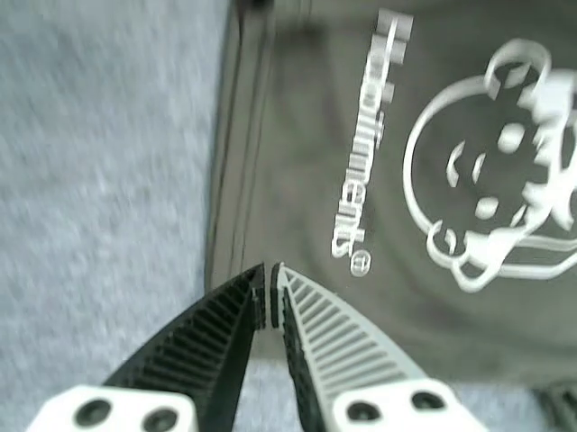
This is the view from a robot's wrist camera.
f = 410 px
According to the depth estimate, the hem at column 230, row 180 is 8.8 inches from the camera.
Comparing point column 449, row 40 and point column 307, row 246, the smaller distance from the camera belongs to point column 449, row 40.
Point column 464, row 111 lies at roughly 8.5 inches from the camera.
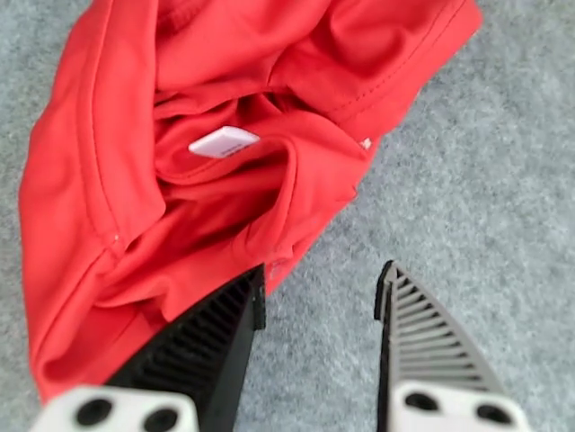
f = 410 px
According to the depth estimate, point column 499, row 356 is 7.5 inches from the camera.
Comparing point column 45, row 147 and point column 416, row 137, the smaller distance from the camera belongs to point column 45, row 147.
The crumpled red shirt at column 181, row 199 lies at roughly 6.4 inches from the camera.
